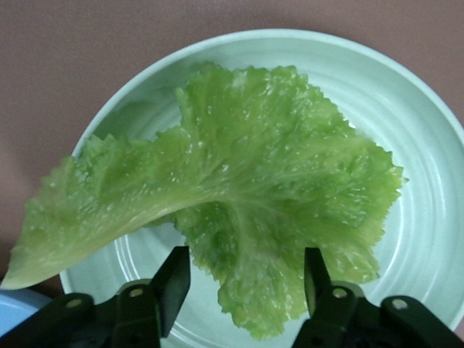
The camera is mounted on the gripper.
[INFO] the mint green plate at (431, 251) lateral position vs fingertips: Right: 9.5 centimetres
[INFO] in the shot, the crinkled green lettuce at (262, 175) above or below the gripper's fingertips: Above
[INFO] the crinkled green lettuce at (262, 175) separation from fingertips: 6.2 centimetres
